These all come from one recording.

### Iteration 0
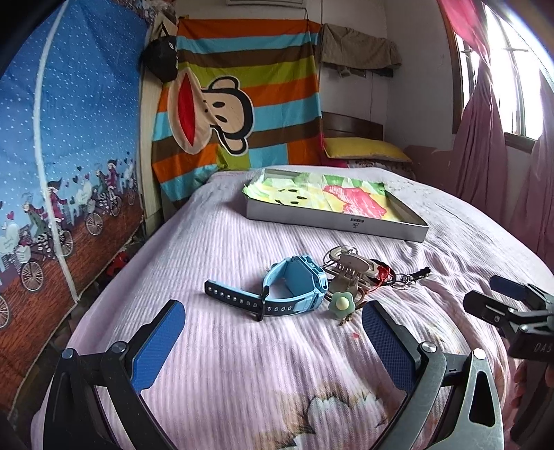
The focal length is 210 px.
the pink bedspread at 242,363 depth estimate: 12.9 cm
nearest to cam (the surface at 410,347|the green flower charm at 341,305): The surface at 410,347

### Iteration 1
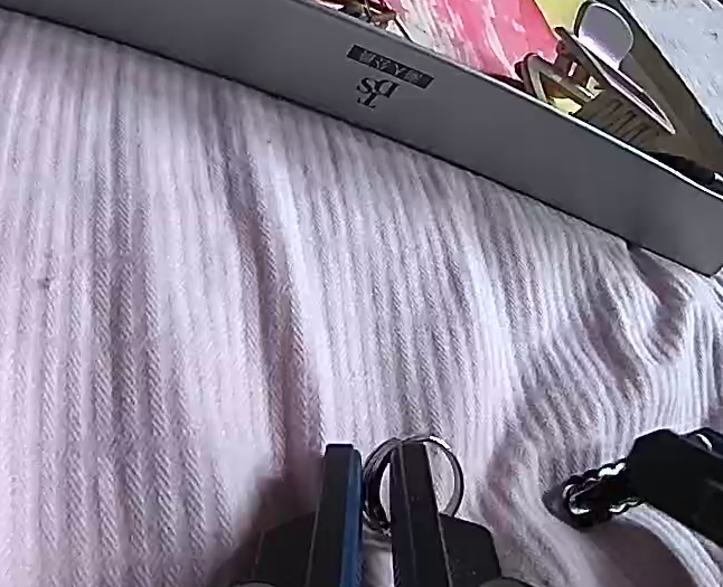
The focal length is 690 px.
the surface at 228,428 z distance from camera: 11.5 cm
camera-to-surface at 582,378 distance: 17.5 cm
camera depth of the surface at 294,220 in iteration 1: 15.8 cm
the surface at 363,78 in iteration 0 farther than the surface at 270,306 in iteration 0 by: 126.7 cm
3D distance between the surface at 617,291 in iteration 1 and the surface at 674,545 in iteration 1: 8.3 cm
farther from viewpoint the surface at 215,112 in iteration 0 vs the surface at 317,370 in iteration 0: The surface at 215,112 in iteration 0
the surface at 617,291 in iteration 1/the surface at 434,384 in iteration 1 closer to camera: The surface at 434,384 in iteration 1
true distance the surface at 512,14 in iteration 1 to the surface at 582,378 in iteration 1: 23.3 cm
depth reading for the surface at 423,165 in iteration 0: 123.2 cm
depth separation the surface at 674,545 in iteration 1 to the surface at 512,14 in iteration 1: 18.7 cm
